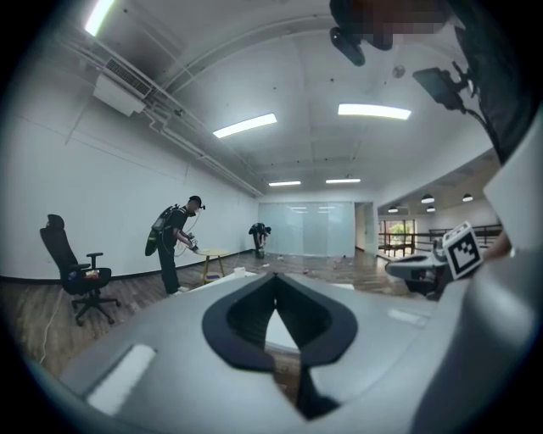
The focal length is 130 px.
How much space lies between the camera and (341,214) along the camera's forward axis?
4656mm

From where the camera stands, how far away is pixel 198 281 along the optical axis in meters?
2.036

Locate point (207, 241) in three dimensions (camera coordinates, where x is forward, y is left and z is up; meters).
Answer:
(3.238, 1.783, -0.717)

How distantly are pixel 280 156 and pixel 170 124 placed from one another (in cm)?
318.4

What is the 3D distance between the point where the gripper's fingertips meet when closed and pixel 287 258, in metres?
4.471

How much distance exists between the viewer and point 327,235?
15.483 feet

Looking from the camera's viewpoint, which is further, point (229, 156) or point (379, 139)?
point (229, 156)

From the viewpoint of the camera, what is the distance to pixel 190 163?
264.1 centimetres

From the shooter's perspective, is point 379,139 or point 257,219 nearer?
point 379,139

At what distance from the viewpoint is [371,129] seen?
2341mm

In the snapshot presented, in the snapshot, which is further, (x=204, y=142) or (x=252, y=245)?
(x=252, y=245)

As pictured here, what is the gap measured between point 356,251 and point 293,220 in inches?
136.60

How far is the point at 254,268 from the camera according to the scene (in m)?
3.158

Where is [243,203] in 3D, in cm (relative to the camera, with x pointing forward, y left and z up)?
(487.4, 112.8, 45.6)

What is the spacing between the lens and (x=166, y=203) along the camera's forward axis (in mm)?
2165

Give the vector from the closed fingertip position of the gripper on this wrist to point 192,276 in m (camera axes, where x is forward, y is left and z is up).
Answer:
(2.081, 1.632, -1.193)

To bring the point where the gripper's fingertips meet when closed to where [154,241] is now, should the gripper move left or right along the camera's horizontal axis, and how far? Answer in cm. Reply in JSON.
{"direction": "left", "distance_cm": 155.9}

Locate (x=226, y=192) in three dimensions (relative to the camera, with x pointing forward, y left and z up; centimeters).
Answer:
(398.3, 148.9, 71.0)

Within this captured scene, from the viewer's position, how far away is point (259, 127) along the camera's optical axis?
2716mm

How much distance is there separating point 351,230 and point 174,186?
222.98 inches

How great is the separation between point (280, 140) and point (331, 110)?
4.910 feet

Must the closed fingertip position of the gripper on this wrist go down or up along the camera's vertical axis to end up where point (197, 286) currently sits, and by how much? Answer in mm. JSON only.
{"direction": "down", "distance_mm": 1174}

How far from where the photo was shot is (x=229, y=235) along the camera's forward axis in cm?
411.8

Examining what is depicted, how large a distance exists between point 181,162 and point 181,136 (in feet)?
2.466

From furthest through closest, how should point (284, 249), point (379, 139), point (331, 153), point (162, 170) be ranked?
point (284, 249) > point (331, 153) > point (379, 139) > point (162, 170)

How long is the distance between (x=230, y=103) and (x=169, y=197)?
223.4 centimetres

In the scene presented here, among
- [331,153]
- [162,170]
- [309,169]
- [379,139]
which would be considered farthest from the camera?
[309,169]
